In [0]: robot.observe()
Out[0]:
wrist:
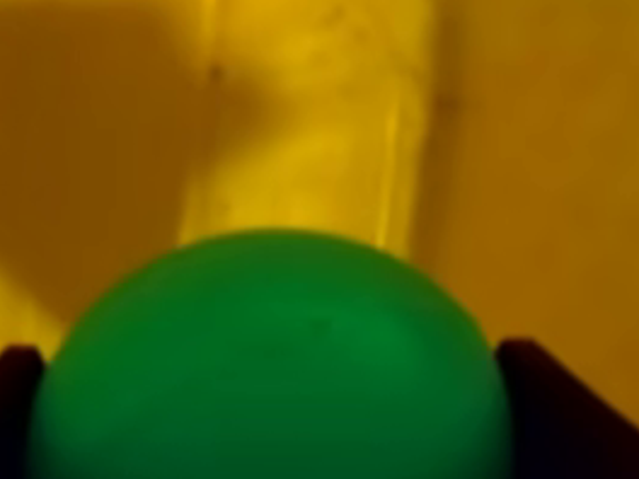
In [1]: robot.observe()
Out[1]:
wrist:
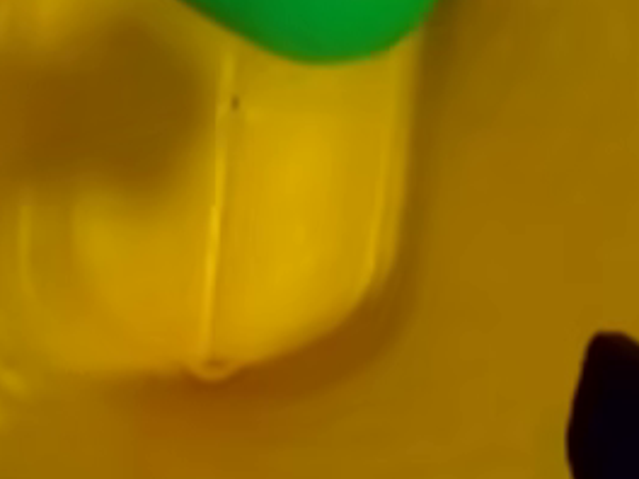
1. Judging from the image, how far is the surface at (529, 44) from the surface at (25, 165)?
14.4 cm
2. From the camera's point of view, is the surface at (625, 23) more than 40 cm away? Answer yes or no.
no
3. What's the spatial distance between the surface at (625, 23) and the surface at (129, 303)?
16.5 cm
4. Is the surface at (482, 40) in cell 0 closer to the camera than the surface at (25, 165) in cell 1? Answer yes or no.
yes
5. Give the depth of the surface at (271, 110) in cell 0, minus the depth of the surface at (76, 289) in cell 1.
-4.1 cm
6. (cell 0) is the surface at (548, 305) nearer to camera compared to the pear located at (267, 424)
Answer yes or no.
no
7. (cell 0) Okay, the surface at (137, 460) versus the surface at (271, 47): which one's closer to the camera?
the surface at (137, 460)
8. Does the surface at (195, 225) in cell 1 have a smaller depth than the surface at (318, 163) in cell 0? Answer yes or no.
no
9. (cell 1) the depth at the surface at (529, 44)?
25.0 cm
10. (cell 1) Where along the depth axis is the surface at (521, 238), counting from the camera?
25.3 cm
